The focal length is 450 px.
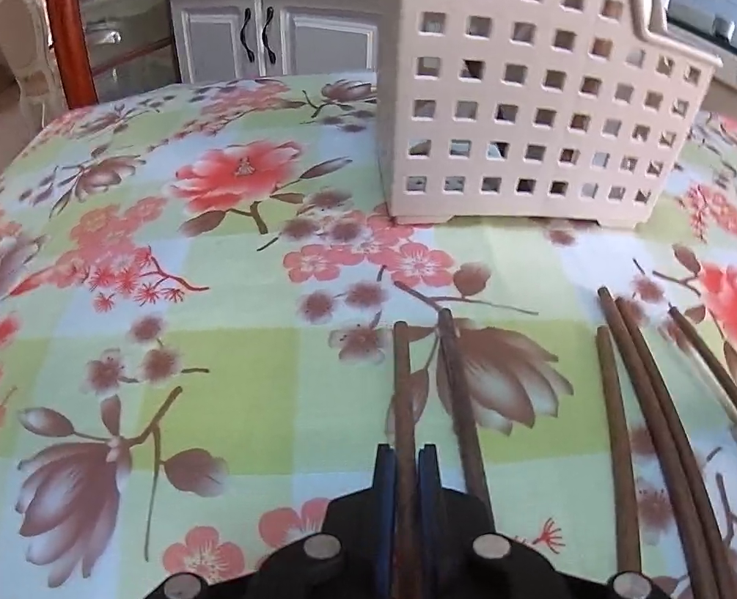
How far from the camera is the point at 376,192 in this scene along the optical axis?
228 mm

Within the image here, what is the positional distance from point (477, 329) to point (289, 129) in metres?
0.195

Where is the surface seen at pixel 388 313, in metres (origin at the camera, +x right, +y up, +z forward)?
(0.007, -0.005, 0.171)

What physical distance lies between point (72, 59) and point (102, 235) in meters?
1.123

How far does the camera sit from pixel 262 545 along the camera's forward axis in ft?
0.366

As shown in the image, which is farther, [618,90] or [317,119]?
[317,119]

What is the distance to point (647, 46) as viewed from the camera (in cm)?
13.8

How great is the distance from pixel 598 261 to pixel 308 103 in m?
0.232

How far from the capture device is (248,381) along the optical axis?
0.492 ft

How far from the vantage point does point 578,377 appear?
0.494ft

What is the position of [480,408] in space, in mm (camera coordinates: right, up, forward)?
(37, -36, 143)

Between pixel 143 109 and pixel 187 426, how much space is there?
1.028 feet

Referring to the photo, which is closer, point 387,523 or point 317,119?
point 387,523

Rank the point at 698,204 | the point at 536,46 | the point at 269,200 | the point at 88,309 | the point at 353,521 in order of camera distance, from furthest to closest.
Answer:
the point at 698,204 → the point at 269,200 → the point at 88,309 → the point at 536,46 → the point at 353,521

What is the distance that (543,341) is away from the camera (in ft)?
0.533

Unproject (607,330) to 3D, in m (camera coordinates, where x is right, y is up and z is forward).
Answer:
(0.095, -0.011, 0.163)

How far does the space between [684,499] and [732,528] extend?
1.04 inches

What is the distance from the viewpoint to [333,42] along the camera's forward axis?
29.12 inches

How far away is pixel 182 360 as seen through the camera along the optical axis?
0.512ft

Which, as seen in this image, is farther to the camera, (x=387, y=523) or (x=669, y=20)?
(x=669, y=20)

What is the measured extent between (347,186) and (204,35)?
3.266 feet

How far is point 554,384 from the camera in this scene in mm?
149

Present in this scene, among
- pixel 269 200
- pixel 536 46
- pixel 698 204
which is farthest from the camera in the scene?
pixel 698 204
